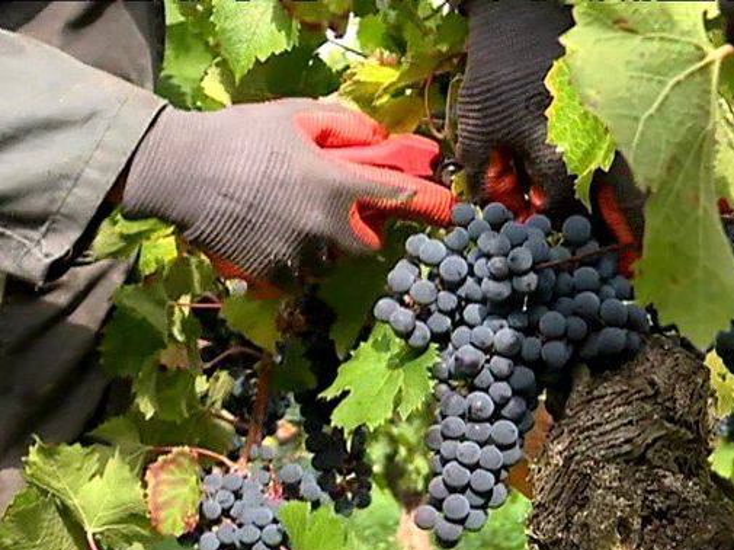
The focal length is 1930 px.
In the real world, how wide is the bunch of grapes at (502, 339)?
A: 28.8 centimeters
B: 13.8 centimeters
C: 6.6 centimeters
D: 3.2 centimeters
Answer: B
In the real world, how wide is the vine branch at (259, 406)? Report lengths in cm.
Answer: 0.7 centimeters
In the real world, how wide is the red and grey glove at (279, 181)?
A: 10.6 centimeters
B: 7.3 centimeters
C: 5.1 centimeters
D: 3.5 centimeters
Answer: A
